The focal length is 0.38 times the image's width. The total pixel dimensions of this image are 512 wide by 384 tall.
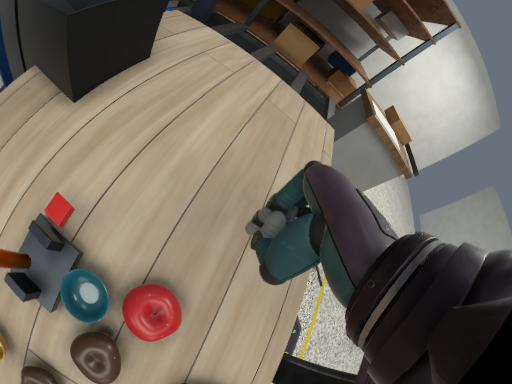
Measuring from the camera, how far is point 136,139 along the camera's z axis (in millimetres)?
325

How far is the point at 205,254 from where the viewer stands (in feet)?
1.087

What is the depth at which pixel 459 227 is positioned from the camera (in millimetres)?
3333

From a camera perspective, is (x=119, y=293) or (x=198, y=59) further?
(x=198, y=59)

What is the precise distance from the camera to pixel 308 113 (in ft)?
2.412

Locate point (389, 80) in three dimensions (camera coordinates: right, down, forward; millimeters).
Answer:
(2567, -2144, 2678)

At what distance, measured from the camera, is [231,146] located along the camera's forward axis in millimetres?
451

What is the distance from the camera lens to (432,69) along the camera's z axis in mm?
2019

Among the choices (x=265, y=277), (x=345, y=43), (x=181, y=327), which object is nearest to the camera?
(x=265, y=277)

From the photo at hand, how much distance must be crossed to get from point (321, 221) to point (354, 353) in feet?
7.825

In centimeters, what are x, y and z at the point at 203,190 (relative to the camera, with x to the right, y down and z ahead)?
(-10.3, -0.3, 37.3)

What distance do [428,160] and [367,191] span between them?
286.5cm

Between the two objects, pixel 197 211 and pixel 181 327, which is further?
pixel 197 211

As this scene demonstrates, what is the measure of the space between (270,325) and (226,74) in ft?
2.303

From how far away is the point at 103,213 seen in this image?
25.2 cm

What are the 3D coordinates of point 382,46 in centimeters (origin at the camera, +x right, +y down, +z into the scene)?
(170.0, -195.5, 169.0)

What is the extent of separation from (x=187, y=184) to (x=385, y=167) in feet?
4.177

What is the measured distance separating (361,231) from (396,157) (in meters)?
1.266

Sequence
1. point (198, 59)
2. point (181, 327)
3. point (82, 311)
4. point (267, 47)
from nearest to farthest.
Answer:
point (82, 311)
point (181, 327)
point (198, 59)
point (267, 47)

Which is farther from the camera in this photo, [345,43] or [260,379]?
[345,43]

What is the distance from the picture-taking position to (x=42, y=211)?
181 millimetres

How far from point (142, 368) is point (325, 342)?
5.481 ft

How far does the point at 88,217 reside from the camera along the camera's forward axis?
0.768 ft
